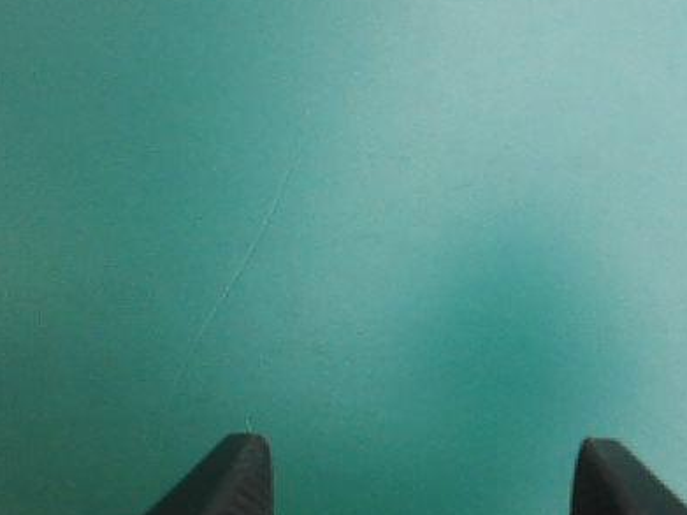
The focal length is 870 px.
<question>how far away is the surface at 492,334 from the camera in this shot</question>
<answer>0.239 meters</answer>
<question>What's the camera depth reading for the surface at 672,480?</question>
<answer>0.231 meters</answer>
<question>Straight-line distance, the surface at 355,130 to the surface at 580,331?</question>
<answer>0.084 meters</answer>
